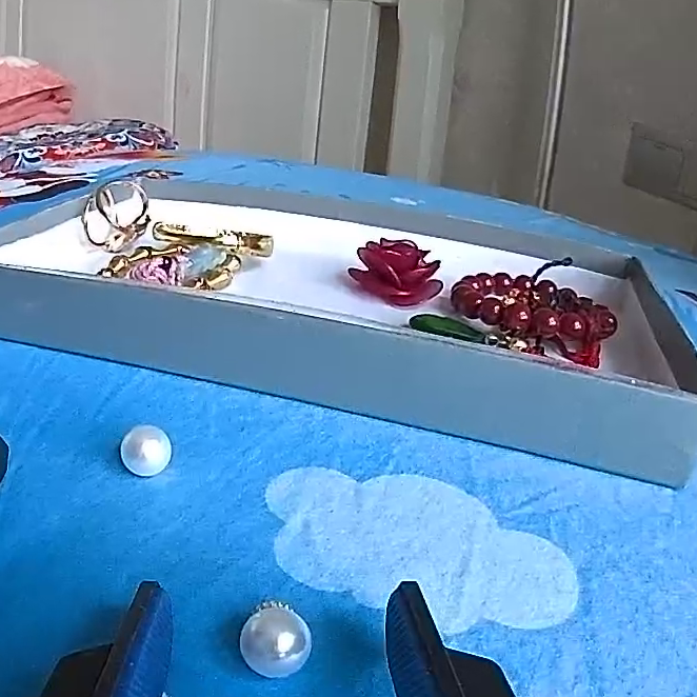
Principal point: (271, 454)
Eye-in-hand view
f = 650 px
Find the pearl in the camera frame (x right, y down, z forward) and report its coordinates in cm.
(-0.1, 3.7, 11.9)

